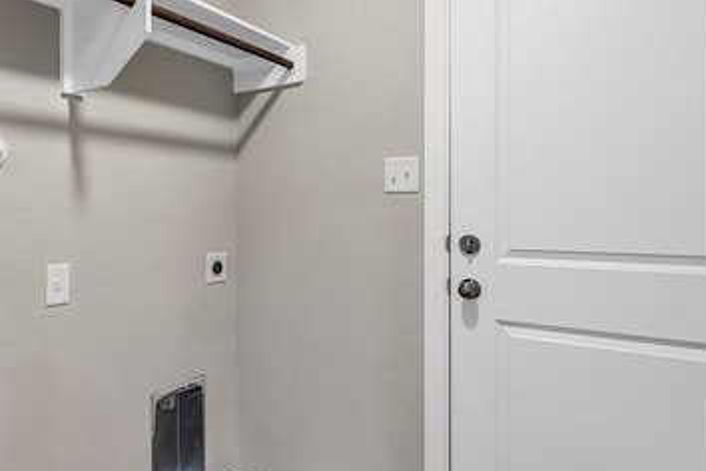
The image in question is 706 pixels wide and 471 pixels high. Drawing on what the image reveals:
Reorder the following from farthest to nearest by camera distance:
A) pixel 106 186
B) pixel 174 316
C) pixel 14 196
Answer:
pixel 174 316
pixel 106 186
pixel 14 196

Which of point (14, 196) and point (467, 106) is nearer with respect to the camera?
point (14, 196)

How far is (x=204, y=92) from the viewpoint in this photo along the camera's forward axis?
1932mm

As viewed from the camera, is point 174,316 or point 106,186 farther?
point 174,316

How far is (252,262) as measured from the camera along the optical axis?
2114mm

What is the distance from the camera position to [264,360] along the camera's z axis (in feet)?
6.91

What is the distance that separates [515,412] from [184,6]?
59.9 inches

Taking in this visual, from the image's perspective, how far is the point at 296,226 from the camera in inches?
79.3

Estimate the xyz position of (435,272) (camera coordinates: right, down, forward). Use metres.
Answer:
(0.24, 0.11, 1.78)

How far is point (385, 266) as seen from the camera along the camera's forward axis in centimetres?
187

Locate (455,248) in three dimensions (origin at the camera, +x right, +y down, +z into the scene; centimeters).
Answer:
(30, 4, 176)

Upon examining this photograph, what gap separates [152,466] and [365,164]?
49.2 inches

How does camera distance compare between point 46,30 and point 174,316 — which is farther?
point 174,316

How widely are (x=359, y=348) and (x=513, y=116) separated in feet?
2.92

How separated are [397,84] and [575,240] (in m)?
0.70

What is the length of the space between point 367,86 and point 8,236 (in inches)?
47.7

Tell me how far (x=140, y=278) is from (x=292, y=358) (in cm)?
66

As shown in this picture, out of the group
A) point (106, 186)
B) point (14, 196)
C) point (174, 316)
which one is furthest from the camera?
point (174, 316)

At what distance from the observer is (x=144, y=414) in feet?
5.67

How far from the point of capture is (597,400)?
1.62 meters

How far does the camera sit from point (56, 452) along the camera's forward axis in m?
1.44

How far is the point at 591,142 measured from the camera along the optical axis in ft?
5.20

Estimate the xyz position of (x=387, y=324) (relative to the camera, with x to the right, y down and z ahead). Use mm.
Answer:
(100, 295, 1882)
